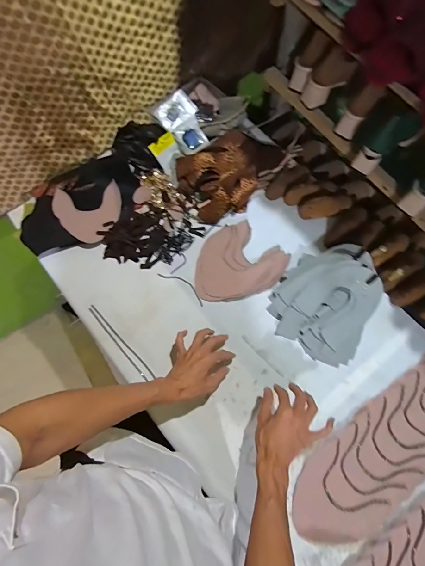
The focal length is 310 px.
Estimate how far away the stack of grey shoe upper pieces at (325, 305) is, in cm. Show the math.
Endpoints: (361, 247), (309, 356)
Actual span: about 26.3 cm
Apparent span = sqrt((361 - 309)^2 + (356 - 247)^2) = 121 px
Depth = focal length * actual span / apparent span = 310 * 26.3 / 121 = 67.4 cm
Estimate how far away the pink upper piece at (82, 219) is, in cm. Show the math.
Endpoints: (51, 210), (121, 210)
Actual span: about 17.5 cm
Apparent span = 121 - 51 = 70 px
Depth = focal length * actual span / apparent span = 310 * 17.5 / 70 = 77.5 cm
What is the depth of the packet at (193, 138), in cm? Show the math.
Endpoints: (182, 122), (198, 151)
Actual span: about 8.9 cm
Apparent span = sqrt((198 - 182)^2 + (151 - 122)^2) = 33 px
Depth = focal length * actual span / apparent span = 310 * 8.9 / 33 = 83.6 cm
